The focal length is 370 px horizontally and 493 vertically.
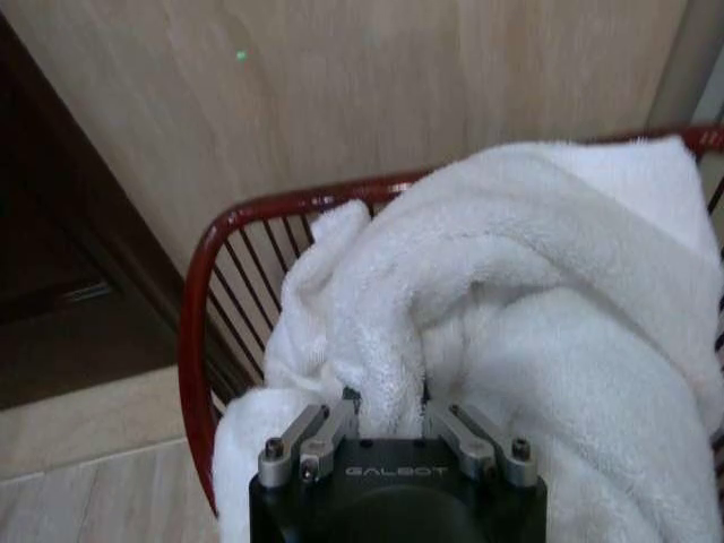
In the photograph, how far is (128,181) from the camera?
13.24 inches

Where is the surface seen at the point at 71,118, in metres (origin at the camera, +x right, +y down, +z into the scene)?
(-0.239, -0.096, 0.295)

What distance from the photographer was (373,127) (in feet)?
1.07

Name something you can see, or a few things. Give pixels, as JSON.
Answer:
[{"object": "towel", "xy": [532, 282]}]

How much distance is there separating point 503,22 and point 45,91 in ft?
1.16

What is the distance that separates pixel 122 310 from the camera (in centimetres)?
61.5

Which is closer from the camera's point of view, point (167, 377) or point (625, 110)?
point (625, 110)

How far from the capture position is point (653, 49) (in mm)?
308

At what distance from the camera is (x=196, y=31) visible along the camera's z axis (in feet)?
0.88

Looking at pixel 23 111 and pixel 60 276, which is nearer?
pixel 23 111

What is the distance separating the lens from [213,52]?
276mm

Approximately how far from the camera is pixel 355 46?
0.28 m

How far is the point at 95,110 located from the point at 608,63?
0.43 metres

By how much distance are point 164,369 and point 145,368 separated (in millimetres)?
37

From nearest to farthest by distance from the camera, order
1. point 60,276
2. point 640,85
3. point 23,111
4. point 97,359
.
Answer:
point 23,111 → point 640,85 → point 60,276 → point 97,359

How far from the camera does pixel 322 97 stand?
30.6 centimetres

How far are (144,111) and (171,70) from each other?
40 millimetres

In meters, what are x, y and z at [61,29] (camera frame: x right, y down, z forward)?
(-0.216, -0.131, 0.258)
